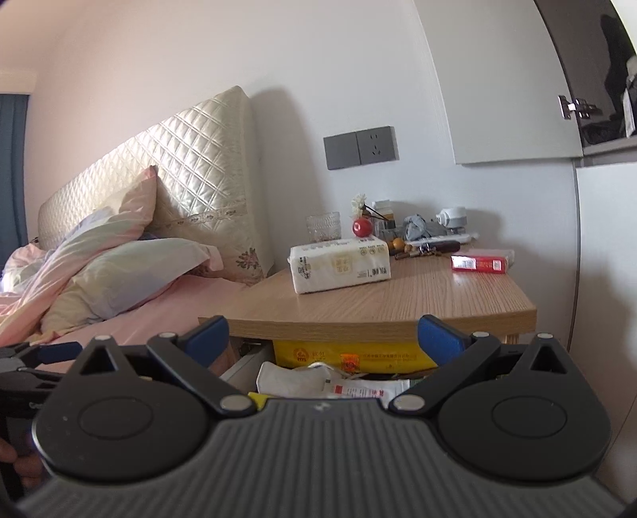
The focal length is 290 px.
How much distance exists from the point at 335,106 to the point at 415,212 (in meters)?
0.328

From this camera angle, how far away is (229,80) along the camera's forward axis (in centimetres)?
76.4

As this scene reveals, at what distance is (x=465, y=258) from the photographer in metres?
0.374

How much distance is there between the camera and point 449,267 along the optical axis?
41.2 cm

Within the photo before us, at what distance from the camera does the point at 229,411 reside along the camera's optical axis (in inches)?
2.03

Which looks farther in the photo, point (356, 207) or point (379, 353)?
point (356, 207)

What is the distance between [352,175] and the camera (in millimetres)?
704

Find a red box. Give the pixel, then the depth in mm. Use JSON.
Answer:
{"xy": [480, 263], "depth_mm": 355}

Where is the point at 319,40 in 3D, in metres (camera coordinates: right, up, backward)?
(-0.008, 0.548, -0.658)

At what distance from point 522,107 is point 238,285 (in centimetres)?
77.4

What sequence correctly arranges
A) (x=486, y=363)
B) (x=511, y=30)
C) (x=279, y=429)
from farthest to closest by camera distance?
(x=511, y=30), (x=486, y=363), (x=279, y=429)

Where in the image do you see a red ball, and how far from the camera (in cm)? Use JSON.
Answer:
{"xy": [361, 228], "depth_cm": 43.4}

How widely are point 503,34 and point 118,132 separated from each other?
1.396 metres

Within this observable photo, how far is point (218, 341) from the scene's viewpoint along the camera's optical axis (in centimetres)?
11.3

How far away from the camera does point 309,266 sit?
38.7cm

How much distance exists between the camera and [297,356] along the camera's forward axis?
0.385m

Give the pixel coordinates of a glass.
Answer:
(323, 226)

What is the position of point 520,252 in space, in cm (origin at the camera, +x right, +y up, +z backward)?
(47.4, -1.7, -59.7)

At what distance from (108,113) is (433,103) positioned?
1.311 m

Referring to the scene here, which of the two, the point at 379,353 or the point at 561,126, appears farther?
the point at 561,126

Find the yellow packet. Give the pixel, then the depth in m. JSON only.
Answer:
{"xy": [350, 353], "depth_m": 0.365}

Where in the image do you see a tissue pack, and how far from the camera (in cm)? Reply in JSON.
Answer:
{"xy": [340, 267], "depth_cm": 39.0}
